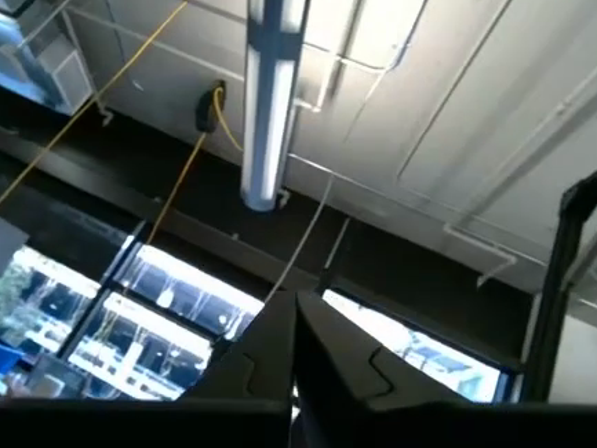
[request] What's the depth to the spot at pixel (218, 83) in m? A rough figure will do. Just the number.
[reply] 2.9
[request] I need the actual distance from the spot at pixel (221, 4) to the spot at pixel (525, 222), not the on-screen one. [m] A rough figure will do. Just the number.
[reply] 2.3
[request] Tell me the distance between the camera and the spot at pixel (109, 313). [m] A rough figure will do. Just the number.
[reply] 3.4
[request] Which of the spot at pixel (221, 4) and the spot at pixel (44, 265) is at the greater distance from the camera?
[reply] spot at pixel (44, 265)
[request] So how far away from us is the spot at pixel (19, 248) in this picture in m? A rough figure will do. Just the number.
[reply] 3.1
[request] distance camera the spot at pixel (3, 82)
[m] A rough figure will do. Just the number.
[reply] 3.1
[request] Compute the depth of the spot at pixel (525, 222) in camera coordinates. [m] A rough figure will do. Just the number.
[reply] 3.1
